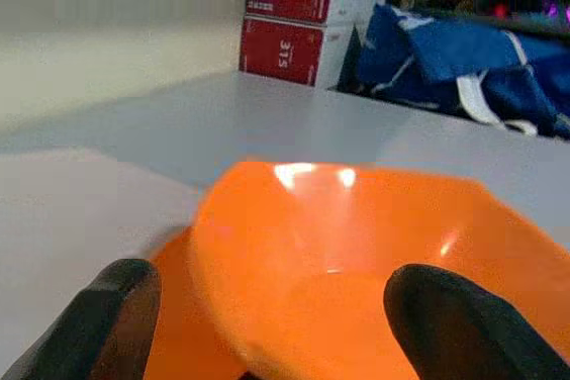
the tall box @ (x=305, y=55) distance to camera: 71 centimetres
the tall box @ (x=305, y=55) estimated length: 20 centimetres
distance from camera to the orange plate @ (x=299, y=245): 24 centimetres
